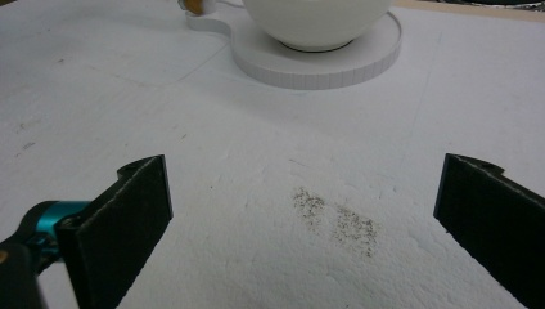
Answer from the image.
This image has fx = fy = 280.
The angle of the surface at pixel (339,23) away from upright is 19°.
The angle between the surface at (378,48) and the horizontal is 2°.
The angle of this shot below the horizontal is 48°.
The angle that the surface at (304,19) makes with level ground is 72°.
